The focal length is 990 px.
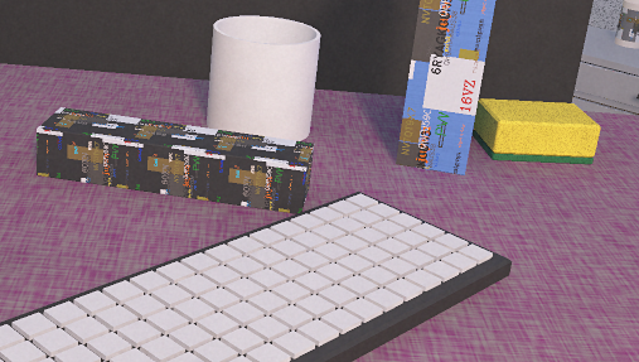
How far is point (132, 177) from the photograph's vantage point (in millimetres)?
708

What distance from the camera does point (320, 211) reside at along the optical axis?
2.212 feet

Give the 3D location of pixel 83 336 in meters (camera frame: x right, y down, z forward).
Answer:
(-0.120, 0.079, 0.504)

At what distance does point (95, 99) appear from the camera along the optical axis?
880 mm

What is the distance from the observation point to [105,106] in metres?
0.865

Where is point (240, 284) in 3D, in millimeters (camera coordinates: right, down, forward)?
(-46, 59, 571)

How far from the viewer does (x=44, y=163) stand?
71.2 centimetres

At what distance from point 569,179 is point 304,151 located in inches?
9.59

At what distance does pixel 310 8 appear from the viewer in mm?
1262

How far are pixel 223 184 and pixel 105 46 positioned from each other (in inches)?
24.53

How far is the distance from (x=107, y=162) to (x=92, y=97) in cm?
19.4

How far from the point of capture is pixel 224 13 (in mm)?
1257

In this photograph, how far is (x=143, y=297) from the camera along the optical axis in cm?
54.6

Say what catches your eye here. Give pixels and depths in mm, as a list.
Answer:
- keyboard (148, 343): 504 mm
- box (175, 159): 699 mm
- mug (262, 76): 796 mm
